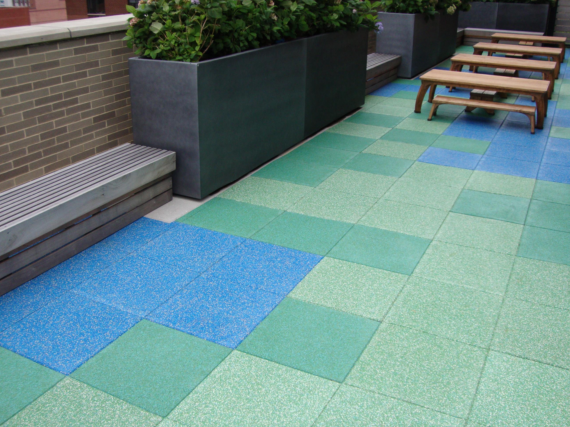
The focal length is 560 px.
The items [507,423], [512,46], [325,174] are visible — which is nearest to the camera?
[507,423]

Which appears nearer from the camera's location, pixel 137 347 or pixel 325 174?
pixel 137 347

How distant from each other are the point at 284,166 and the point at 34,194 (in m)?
2.66

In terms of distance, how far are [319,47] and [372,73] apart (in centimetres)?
273

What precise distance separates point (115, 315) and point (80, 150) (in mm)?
1929

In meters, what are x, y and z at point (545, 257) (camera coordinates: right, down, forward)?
(1.91, 0.32, 4.13)

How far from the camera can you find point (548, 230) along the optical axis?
15.0 ft

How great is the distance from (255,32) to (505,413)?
13.1 feet

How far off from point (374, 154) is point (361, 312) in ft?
10.7

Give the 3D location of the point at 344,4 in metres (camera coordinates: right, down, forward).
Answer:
(0.74, -2.61, 6.94)

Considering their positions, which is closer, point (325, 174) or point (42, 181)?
point (42, 181)

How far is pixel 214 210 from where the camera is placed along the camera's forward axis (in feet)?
15.6

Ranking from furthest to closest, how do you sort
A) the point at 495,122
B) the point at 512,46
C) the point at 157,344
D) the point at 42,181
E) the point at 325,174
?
the point at 512,46
the point at 495,122
the point at 325,174
the point at 42,181
the point at 157,344

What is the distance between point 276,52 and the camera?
18.4 feet

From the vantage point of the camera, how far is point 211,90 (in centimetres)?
467

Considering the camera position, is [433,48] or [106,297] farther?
[433,48]

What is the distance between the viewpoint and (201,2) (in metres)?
4.62

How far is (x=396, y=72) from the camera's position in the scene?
10.4m

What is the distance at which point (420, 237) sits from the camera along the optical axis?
4386mm

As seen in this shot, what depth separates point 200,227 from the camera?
4440mm

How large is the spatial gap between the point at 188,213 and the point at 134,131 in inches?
37.9

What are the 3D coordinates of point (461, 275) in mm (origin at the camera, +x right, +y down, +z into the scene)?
(1207, 427, 3841)

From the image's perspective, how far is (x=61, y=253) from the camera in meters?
3.85
